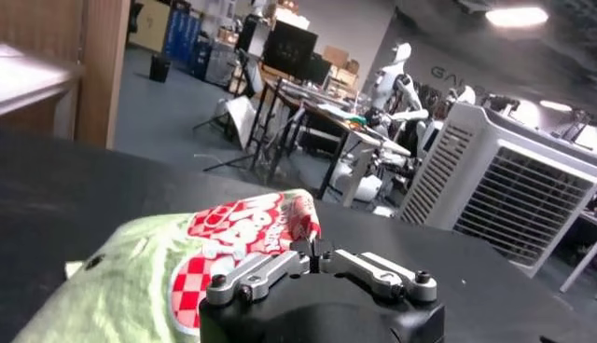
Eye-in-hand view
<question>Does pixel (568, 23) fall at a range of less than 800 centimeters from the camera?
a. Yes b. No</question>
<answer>a</answer>
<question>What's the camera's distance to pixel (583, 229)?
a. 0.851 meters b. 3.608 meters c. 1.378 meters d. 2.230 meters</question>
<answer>b</answer>
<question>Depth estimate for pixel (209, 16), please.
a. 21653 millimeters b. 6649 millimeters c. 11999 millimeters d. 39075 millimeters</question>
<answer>b</answer>
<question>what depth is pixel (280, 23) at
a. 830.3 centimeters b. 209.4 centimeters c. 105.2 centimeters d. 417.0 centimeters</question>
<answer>b</answer>
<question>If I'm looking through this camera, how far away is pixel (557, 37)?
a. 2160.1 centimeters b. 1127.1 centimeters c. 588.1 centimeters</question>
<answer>c</answer>
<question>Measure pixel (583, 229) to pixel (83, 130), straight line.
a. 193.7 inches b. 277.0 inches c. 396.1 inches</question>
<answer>a</answer>
